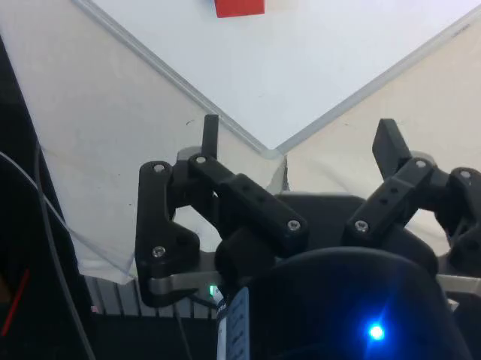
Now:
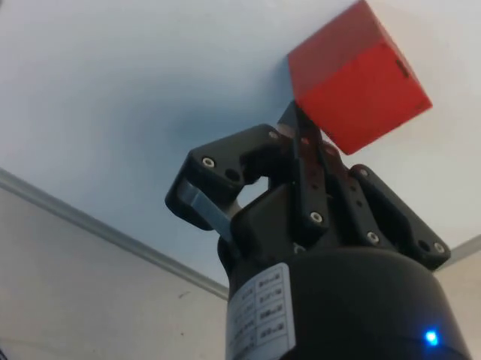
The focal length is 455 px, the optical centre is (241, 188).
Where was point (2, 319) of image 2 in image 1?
[52, 134]
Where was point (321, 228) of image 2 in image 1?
moved
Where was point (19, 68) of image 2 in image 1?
out of view
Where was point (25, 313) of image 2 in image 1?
[71, 128]
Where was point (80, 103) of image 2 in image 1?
out of view
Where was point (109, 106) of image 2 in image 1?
out of view
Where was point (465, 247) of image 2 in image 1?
[378, 78]
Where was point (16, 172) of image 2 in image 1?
out of view
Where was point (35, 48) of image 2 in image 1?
out of view
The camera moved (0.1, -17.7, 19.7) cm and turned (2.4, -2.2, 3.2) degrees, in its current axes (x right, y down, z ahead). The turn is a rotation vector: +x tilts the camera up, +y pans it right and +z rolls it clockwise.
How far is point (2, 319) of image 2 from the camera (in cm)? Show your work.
Same point in image 1: (52, 134)
Lens distortion: small
Corrected for the turn = (52, 134) rotated by (-2.4, 2.2, -3.2) degrees = (71, 164)
Shift in y = 164 - 319 = -155 px
Pixels from centre = 164 - 188 = -24 px
Depth = (focal length * move down - pixels from centre * move ahead) / shift = (455 * (-17.7) - (-24) * 19.7) / (-155) = (-8053.5 - (-472.8)) / (-155) = -7580.7 / (-155) = 48.9 cm
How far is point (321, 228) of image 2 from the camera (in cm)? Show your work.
Same point in image 1: it moved, so can't triangulate
Estimated depth ~ 14.5 cm
